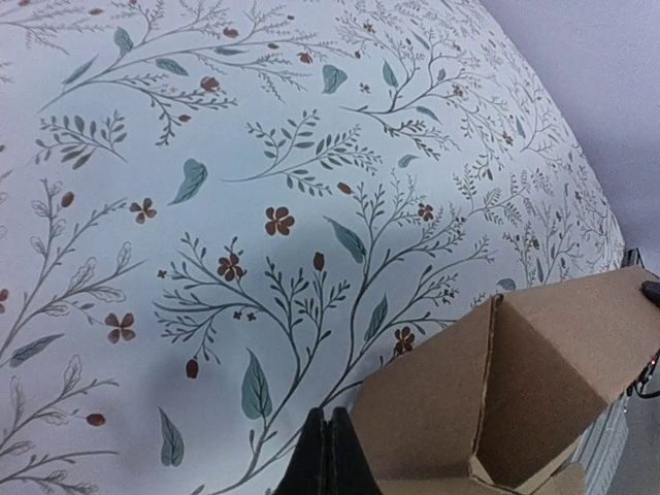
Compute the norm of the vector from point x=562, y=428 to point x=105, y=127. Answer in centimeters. 22.3 centimeters
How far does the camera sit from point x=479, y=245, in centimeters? 24.7 centimeters
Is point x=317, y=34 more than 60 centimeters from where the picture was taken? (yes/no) no
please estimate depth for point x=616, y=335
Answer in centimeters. 8.9 centimeters
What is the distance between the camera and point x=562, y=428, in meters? 0.071 meters
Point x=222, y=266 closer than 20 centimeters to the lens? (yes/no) yes
